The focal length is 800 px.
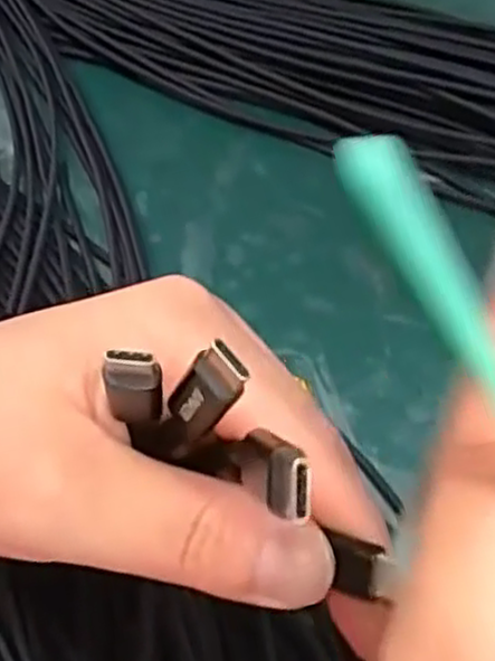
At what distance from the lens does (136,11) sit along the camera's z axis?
46.2cm

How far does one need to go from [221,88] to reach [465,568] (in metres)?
0.372

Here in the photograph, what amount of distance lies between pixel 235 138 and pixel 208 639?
26.4 centimetres

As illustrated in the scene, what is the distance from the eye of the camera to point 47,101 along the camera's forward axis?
451 mm

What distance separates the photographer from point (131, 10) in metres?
0.464

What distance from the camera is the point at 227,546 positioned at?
143mm

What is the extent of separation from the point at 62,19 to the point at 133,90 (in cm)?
6.9

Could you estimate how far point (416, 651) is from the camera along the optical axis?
115mm

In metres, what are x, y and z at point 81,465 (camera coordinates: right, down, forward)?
(-0.029, 0.023, 0.143)

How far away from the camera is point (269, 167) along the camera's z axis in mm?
420

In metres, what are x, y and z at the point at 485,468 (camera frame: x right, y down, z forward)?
(0.034, 0.019, 0.116)

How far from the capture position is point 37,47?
1.529 ft

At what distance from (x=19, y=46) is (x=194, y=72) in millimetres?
113

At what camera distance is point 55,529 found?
0.466ft

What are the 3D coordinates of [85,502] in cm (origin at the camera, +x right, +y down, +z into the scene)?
(-2.8, 2.9, 14.2)

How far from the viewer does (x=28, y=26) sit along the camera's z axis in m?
0.469
